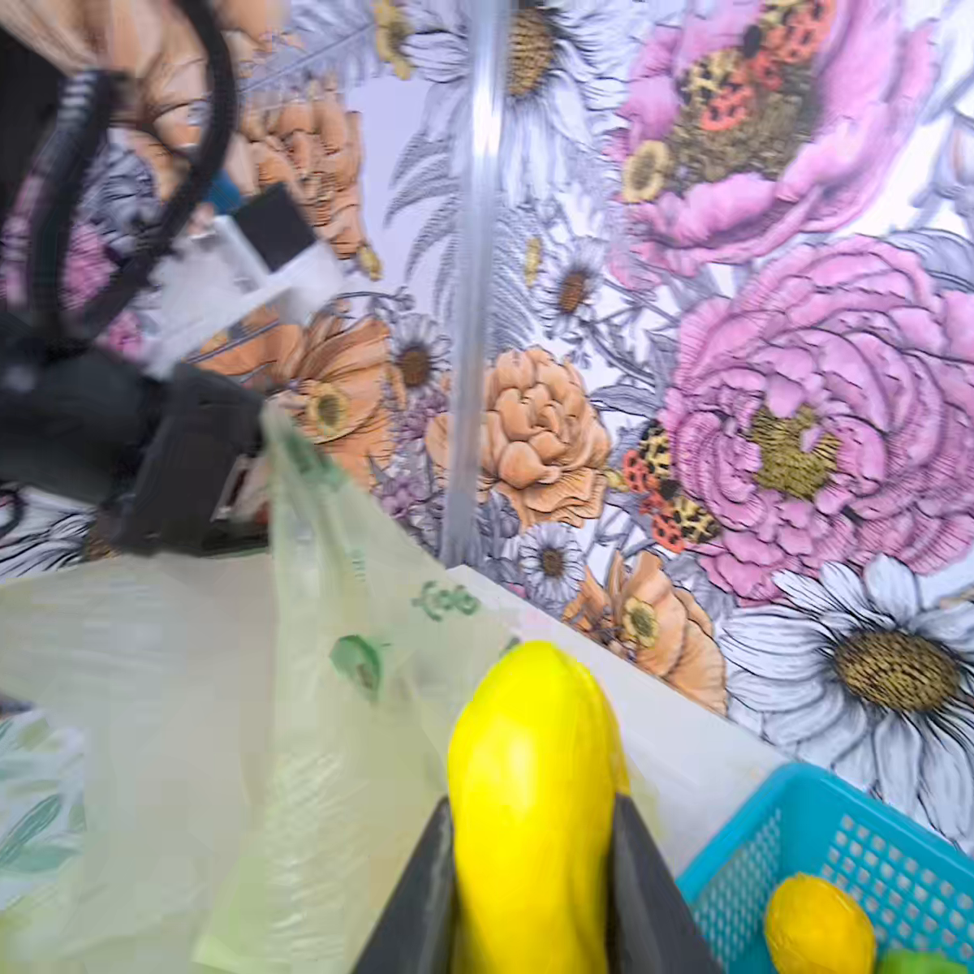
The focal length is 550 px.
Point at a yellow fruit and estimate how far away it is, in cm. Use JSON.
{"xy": [819, 931], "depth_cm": 35.7}
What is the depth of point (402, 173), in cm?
70.2
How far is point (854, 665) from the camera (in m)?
0.56
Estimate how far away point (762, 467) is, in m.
0.59
